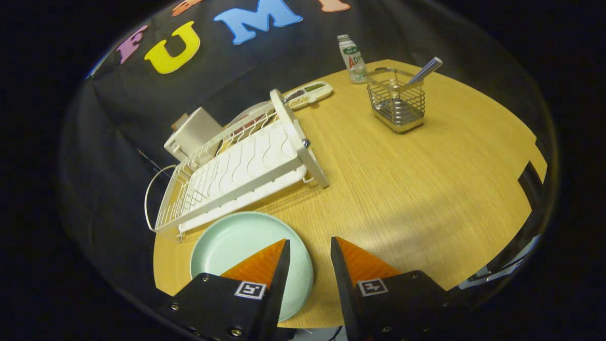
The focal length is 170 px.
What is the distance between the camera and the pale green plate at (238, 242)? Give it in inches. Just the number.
9.7
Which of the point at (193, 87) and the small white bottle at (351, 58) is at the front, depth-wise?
small white bottle at (351, 58)
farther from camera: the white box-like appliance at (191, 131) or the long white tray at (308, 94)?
long white tray
